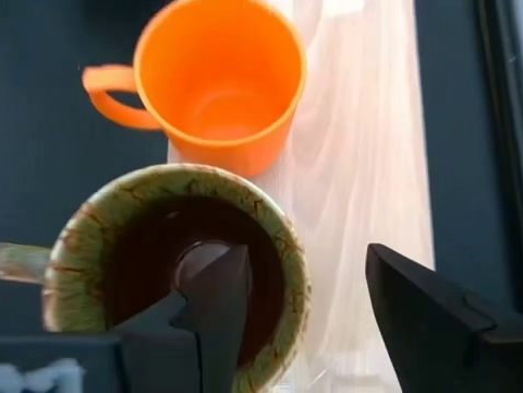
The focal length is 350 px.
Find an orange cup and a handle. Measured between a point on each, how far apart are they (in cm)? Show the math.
Orange cup: at (214, 76), depth: about 25.4 cm
Handle: at (15, 262), depth: about 15.1 cm
Difference in the image plane: about 13.4 cm
Depth difference = 25.4 - 15.1 = 10.3 cm
Straight-line distance = sqrt(difference in the image plane^2 + depth difference^2) = sqrt(13.4^2 + 10.3^2) = 16.9 cm
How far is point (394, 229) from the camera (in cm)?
27.0
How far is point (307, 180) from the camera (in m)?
0.273
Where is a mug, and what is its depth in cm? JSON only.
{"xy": [64, 268], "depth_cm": 13.6}
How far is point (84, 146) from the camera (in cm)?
30.1
